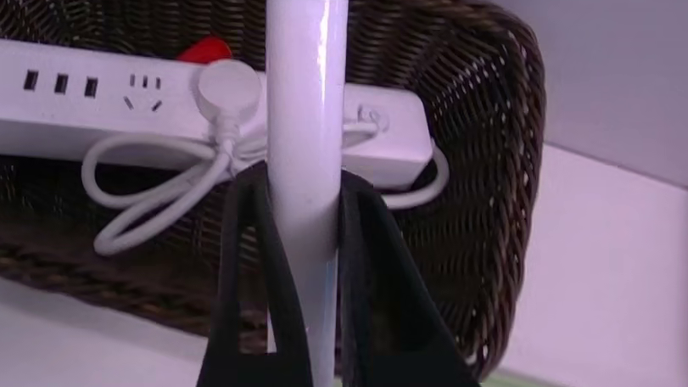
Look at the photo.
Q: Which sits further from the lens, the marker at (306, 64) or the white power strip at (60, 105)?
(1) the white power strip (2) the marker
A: (1)
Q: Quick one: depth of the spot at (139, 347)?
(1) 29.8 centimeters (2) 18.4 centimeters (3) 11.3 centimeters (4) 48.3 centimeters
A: (1)
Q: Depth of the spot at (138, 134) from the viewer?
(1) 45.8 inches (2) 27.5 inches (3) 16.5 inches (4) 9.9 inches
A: (4)
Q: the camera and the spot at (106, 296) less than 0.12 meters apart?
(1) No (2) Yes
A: (1)
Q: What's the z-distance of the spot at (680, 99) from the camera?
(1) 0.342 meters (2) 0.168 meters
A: (1)
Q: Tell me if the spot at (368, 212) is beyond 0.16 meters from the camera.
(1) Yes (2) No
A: (2)
